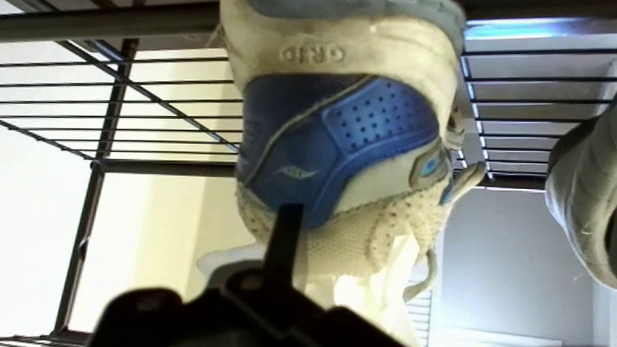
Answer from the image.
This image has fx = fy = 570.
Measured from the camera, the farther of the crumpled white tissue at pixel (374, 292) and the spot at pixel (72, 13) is the spot at pixel (72, 13).
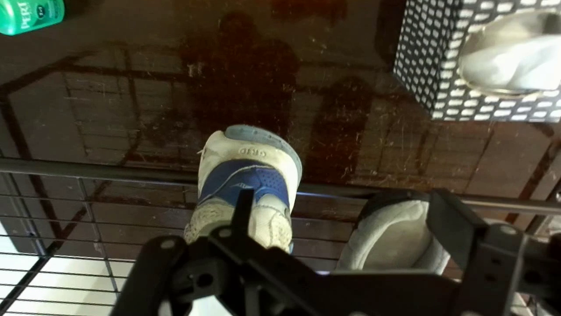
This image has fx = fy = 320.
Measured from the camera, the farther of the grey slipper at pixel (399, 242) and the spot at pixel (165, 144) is the spot at pixel (165, 144).
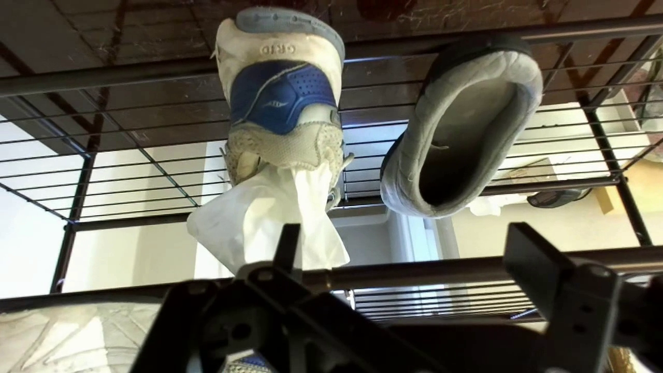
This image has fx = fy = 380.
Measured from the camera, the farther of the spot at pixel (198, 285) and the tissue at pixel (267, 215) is the tissue at pixel (267, 215).
